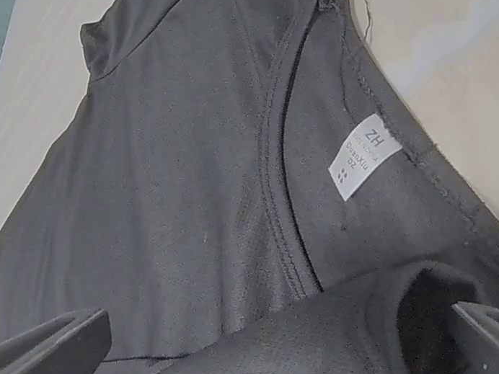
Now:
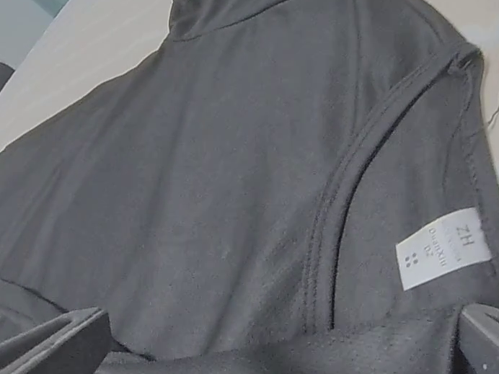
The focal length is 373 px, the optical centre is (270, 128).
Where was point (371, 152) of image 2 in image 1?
[281, 103]
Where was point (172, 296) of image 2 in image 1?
[179, 292]
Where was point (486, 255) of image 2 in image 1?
[397, 146]
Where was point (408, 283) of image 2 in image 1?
[346, 194]
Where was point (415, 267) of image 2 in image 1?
[347, 180]
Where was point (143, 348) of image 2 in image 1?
[175, 350]
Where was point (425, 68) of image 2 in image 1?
[300, 14]
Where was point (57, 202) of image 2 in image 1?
[59, 265]
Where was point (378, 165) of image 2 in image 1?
[291, 111]
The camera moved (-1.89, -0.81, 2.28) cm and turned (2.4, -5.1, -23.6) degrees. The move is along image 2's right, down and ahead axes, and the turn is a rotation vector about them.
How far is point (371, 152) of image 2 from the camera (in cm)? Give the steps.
Match in image 1: (281, 103)
Lens distortion: small
With the camera's turn undone = (281, 103) rotated by (-2.4, 5.1, 23.6) degrees = (319, 131)
Parallax in x = 319 - 371 = -52 px
Pixels from centre = 319 - 270 = 49 px
Depth = (focal length · move right - pixels from centre · move ahead) / parallax = (373 · (-1.89) - 49 · 2.28) / (-52) = (-704.97 - 111.72) / (-52) = -816.69 / (-52) = 15.7 cm
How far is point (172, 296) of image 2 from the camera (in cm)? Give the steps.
Match in image 1: (179, 292)
Lens distortion: too large to triangulate
Depth ≈ 16.8 cm
